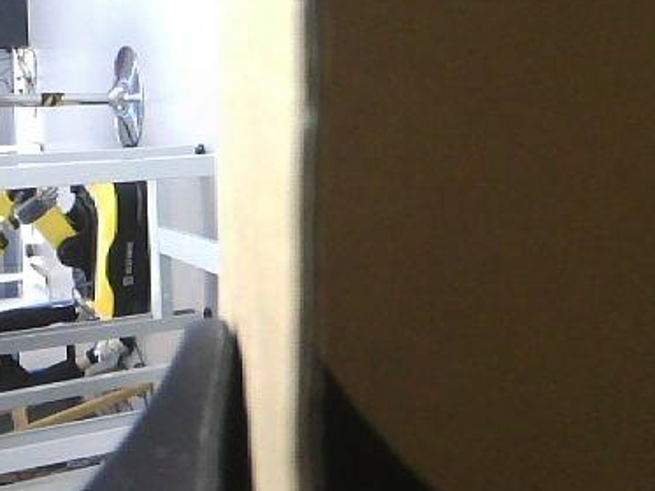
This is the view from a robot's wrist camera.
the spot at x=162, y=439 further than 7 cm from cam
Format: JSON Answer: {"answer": true}
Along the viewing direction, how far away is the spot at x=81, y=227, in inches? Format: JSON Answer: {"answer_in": 96.5}
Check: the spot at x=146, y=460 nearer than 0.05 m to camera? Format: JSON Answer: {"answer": false}
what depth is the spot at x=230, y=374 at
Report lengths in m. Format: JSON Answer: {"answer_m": 0.102}
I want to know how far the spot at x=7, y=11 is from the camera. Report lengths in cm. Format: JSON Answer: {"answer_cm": 381.0}
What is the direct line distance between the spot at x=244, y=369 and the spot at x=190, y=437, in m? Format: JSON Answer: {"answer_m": 0.018}
